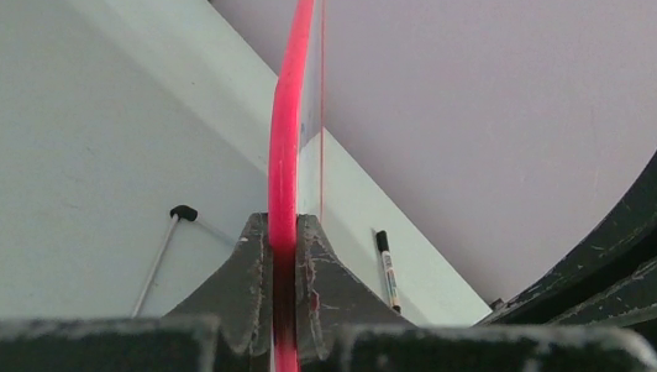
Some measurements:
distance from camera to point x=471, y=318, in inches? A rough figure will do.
Estimated at 30 inches.
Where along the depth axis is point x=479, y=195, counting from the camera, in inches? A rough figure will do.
Roughly 33 inches from the viewpoint.
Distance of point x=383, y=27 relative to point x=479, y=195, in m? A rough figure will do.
About 0.30 meters apart.
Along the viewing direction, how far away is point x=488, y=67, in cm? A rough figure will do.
About 80 centimeters from the camera.
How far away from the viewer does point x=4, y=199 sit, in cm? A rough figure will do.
Estimated at 34 centimeters.
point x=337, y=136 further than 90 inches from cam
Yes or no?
no
